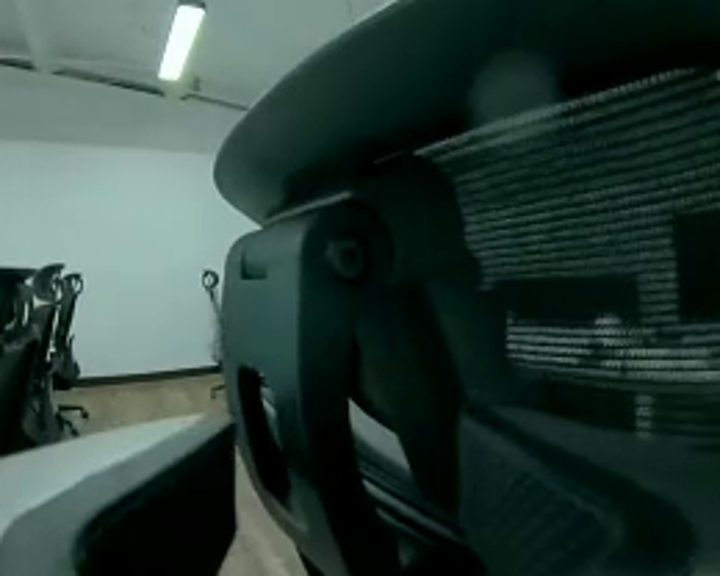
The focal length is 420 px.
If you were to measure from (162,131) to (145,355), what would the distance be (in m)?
2.432

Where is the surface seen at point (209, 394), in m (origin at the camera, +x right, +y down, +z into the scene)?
(-1.353, 1.001, 3.722)

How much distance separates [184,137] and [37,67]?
5.883 feet

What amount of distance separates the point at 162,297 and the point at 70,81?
2583mm

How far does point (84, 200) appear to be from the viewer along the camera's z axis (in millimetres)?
3703

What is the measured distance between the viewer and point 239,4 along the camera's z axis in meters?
2.773

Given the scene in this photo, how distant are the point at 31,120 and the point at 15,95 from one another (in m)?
0.355

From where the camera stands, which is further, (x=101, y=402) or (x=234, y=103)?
(x=234, y=103)

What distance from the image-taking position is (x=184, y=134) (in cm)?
425.8

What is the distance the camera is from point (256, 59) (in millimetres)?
3649

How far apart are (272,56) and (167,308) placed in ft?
9.162

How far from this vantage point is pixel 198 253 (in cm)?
433.4

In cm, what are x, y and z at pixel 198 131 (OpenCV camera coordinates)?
(-187.0, -175.1, 435.1)

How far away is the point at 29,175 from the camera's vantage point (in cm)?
339.6

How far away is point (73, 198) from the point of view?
3.639m

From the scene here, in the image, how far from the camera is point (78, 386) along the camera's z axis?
3672mm

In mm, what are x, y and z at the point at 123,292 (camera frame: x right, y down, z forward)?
(-2382, 111, 3922)

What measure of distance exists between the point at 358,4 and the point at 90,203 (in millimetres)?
3249

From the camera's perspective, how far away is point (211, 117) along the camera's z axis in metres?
4.438
